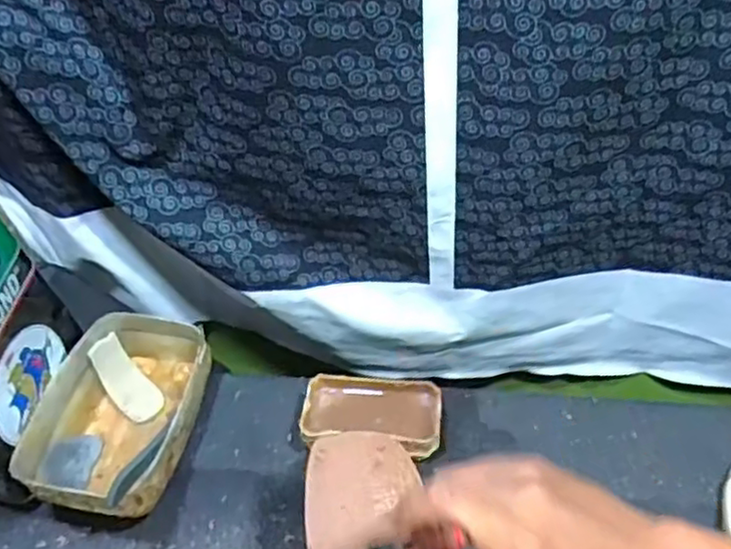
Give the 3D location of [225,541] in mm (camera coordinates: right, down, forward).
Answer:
(-127, 244, 638)

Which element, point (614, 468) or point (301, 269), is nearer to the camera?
point (614, 468)

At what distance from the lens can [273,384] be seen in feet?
2.29

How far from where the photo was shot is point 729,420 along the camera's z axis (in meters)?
0.65

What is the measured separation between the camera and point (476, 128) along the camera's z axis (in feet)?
2.11

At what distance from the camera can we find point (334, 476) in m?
0.47

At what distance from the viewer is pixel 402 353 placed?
0.92 m

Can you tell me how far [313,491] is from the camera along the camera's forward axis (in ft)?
1.53

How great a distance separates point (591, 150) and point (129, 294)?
616 millimetres

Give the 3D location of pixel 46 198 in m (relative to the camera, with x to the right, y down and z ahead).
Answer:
(-0.358, -0.086, 0.801)

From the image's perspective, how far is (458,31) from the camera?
1.894 ft

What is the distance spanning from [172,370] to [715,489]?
53.2cm

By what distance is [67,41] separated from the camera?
0.67 metres

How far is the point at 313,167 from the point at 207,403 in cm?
25.7

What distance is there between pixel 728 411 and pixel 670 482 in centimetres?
11.1

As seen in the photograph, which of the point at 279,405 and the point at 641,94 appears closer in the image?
the point at 641,94

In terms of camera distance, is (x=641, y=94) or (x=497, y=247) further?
(x=497, y=247)

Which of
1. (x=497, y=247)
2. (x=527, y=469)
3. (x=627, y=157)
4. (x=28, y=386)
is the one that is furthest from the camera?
(x=497, y=247)

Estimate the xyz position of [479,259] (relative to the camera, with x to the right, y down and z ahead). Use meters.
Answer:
(0.130, -0.017, 0.776)

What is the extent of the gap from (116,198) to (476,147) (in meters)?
0.39

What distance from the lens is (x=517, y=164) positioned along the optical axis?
0.66 metres

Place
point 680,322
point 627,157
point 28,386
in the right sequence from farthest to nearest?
1. point 680,322
2. point 627,157
3. point 28,386

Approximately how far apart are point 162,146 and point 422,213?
284mm
